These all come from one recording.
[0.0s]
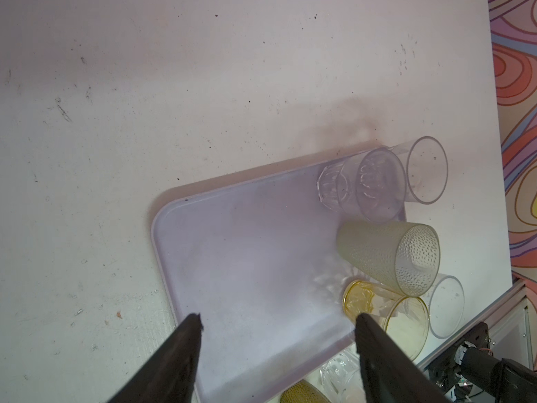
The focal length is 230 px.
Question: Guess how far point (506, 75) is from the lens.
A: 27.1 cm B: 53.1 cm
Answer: B

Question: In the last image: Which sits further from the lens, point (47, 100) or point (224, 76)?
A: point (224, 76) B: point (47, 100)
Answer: A

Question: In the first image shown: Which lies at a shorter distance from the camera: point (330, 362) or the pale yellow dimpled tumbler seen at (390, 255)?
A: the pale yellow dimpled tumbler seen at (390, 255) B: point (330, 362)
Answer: A

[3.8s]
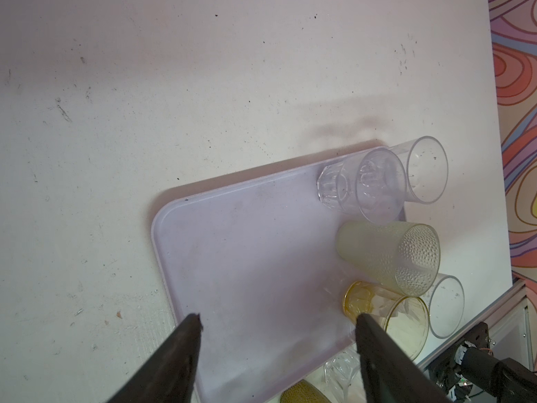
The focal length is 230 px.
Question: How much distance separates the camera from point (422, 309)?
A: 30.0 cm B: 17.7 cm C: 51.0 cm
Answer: A

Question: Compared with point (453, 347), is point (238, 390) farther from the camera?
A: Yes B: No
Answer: B

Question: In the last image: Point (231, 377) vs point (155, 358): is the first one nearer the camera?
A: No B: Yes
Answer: A

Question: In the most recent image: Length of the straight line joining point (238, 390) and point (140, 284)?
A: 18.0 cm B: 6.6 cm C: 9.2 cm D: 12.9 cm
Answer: A

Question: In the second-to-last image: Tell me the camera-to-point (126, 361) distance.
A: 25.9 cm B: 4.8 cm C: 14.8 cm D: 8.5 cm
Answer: A

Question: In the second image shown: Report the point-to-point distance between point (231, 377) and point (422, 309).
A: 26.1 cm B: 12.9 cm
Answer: A

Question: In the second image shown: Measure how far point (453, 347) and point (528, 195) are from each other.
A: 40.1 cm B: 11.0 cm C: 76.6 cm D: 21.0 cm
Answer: A

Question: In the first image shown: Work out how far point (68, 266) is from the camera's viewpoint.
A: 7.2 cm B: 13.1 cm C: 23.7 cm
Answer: C

